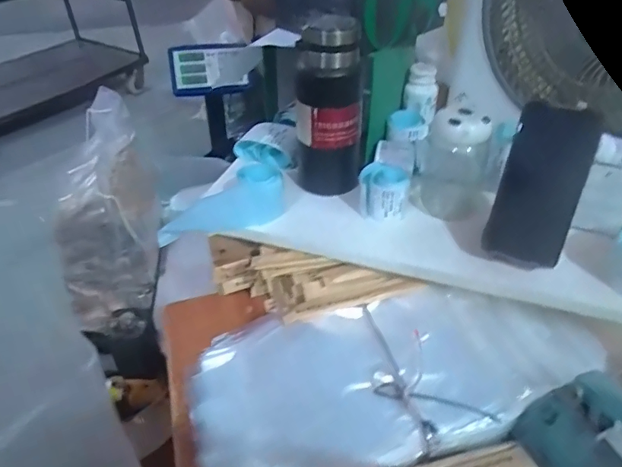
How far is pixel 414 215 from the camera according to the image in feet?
1.995

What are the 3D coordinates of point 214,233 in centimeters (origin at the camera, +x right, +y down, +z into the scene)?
(-12.2, 0.0, 61.8)

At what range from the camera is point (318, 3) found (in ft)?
2.051

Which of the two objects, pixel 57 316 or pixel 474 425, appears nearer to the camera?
pixel 474 425

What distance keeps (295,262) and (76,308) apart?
25.98 inches

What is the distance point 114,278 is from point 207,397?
1.831 feet

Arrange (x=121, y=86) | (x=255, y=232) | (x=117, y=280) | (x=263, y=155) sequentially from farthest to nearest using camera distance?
(x=121, y=86)
(x=117, y=280)
(x=263, y=155)
(x=255, y=232)

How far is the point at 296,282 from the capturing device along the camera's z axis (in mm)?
596

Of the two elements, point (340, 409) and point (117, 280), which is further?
point (117, 280)

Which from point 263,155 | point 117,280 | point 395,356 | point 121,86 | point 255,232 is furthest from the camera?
point 121,86

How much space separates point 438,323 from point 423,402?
9.7 cm

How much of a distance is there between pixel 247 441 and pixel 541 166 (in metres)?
0.406

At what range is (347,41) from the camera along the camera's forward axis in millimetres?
535

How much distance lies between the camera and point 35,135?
209.4 centimetres

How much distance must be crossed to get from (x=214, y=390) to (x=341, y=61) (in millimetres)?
391

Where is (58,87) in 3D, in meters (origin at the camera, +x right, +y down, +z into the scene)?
(-1.228, -0.713, 2.381)

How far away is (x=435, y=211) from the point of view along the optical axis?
24.02 inches

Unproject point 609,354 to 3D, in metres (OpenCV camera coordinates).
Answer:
(0.326, 0.132, 0.534)

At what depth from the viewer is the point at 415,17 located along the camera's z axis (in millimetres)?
618

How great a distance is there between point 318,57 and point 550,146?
0.262m

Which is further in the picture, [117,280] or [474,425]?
[117,280]

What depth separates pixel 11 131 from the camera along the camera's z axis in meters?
2.034

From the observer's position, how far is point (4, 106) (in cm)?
207.1
